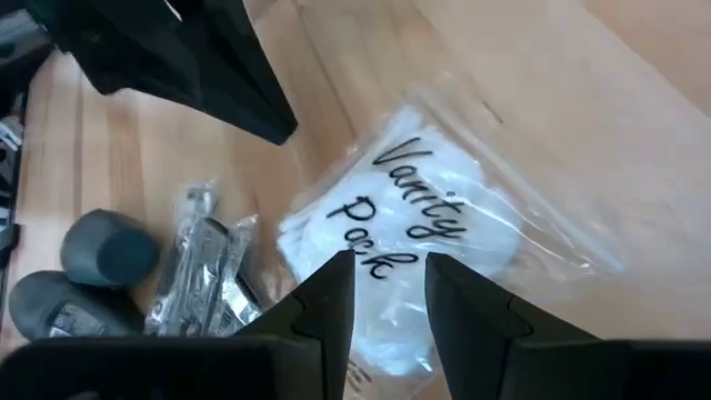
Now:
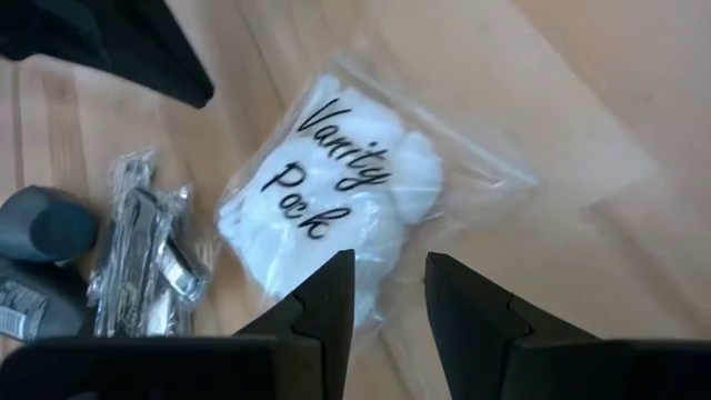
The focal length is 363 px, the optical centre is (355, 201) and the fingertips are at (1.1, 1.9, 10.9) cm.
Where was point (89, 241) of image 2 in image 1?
[147, 268]
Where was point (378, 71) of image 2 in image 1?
[463, 111]
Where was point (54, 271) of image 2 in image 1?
[112, 297]
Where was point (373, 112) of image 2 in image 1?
[455, 159]
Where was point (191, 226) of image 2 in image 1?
[257, 257]
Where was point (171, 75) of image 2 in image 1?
[260, 115]
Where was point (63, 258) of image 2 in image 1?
[121, 284]
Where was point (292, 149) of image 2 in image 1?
[365, 182]
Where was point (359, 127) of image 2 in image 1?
[438, 173]
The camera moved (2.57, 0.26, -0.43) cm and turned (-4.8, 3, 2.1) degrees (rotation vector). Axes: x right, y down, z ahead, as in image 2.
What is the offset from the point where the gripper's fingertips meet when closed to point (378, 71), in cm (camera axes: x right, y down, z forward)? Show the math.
Match in image 1: (463, 111)
Lens distortion: small
With the camera's turn undone = (463, 111) rotated by (4.8, -3, -2.1) degrees = (441, 76)
Parallax in x = 441 - 378 = 63 px
Pixels from centre = 441 - 355 = 86 px
Depth = (focal length × move right - pixels from centre × move ahead) / parallax = (363 × 2.57 - 86 × (-0.43)) / 63 = (932.91 - (-36.98)) / 63 = 969.89 / 63 = 15.4 cm
Right of the camera = (x - centre x) × depth / focal length = (378 - 355) × 15.4 / 363 = 1.0 cm
Down from the camera = (y - centre y) × depth / focal length = (71 - 201) × 15.4 / 363 = -5.5 cm
Offset = (right, down, depth) - fingertips = (1.0, -5.5, 15.4) - (1.1, 1.9, 10.9) = (-0.1, -7.4, 4.5) cm
Would closing now pinch that exact spot? no
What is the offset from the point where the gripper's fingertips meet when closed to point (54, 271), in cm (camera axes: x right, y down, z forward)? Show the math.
Match in image 1: (112, 297)
Lens distortion: small
With the camera's turn undone = (112, 297) rotated by (4.8, -3, -2.1) degrees = (92, 277)
Parallax in x = 92 - 54 = 38 px
Pixels from centre = 92 - 355 = -263 px
Depth = (focal length × move right - pixels from centre × move ahead) / parallax = (363 × 2.57 - (-263) × (-0.43)) / 38 = (932.91 - 113.09) / 38 = 819.82 / 38 = 21.6 cm
Right of the camera ≈ -18.1 cm
Down from the camera ≈ 4.2 cm
Offset = (right, down, depth) - fingertips = (-18.1, 4.2, 21.6) - (1.1, 1.9, 10.9) = (-19.2, 2.3, 10.7) cm
Would closing now pinch that exact spot? no
